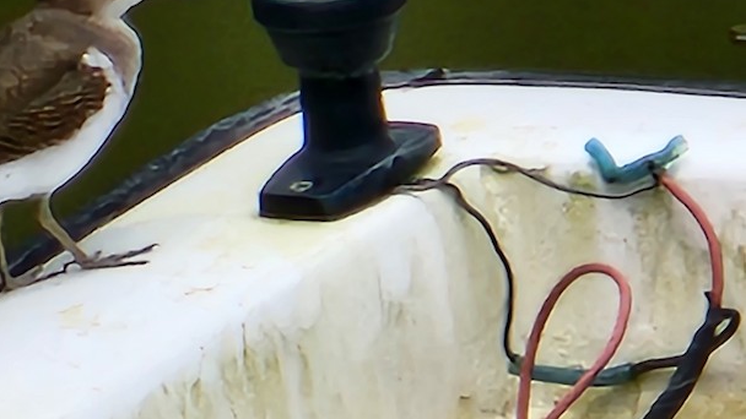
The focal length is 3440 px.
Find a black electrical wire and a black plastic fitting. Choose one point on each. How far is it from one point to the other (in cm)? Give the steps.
Black electrical wire: at (508, 262), depth ≈ 150.1 cm
Black plastic fitting: at (340, 86), depth ≈ 148.1 cm
Gap across the image ≈ 10.6 cm
Depth gap = 150.1 - 148.1 = 2.0 cm
Straight-line distance = sqrt(gap across the image^2 + depth gap^2) = sqrt(10.6^2 + 2.0^2) = 10.8 cm
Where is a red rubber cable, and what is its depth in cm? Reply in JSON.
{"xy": [600, 360], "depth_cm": 146.8}
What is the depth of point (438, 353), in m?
1.48
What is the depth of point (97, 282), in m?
1.42
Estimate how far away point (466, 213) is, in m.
1.49
